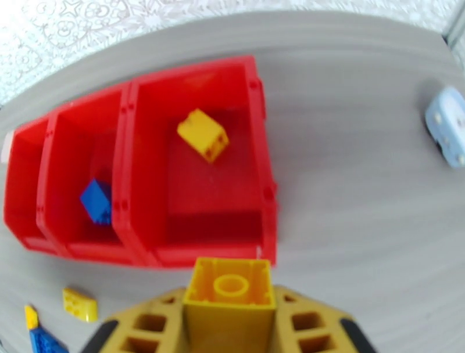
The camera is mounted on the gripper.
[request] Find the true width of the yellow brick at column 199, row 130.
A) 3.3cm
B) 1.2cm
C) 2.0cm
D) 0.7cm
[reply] A
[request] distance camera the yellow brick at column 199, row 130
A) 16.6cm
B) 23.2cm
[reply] B
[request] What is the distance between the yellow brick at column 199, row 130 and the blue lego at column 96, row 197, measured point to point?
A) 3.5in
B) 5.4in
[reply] B
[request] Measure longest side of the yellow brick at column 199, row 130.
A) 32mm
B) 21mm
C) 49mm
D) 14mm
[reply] C
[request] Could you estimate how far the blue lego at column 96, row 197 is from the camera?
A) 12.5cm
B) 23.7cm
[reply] B
